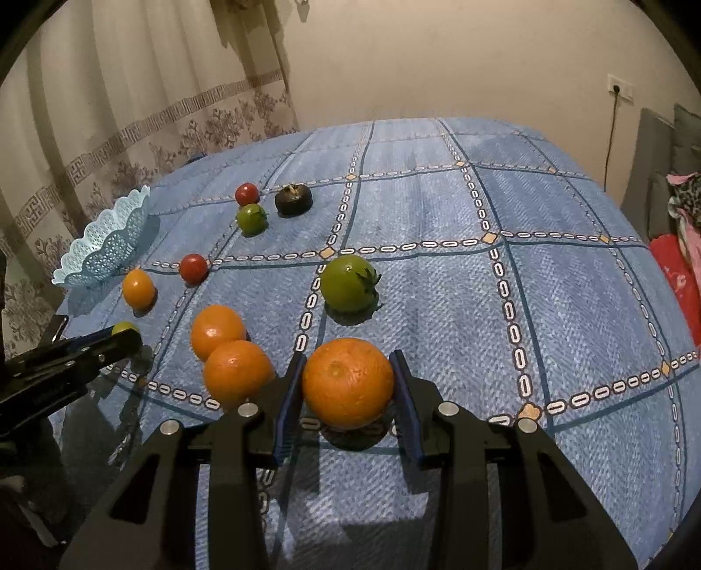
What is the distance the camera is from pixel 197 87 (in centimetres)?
52.0

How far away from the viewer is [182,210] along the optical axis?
1.082ft

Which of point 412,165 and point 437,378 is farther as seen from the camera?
point 412,165

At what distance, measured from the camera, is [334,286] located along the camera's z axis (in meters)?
0.15

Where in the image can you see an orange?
(348,382)

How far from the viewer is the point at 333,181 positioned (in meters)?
0.29

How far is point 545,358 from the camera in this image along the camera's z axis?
11.1cm

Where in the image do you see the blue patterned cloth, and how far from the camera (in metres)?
(548, 306), 0.130 metres

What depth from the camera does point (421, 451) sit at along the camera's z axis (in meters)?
0.06

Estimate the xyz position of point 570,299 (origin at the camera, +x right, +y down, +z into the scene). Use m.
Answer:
(0.139, 0.006, 0.127)

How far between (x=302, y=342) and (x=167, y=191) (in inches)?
18.42

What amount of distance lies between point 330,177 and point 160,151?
0.59 metres

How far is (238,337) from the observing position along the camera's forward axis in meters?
0.15

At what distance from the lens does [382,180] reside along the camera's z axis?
270 millimetres

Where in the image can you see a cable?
(617, 89)

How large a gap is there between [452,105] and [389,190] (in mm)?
930

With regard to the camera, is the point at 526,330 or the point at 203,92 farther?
the point at 203,92

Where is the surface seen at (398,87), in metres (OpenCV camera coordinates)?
(0.198, -0.793, 0.827)

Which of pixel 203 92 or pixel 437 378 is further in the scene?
pixel 203 92

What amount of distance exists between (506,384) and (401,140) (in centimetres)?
35.5

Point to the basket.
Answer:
(105, 245)
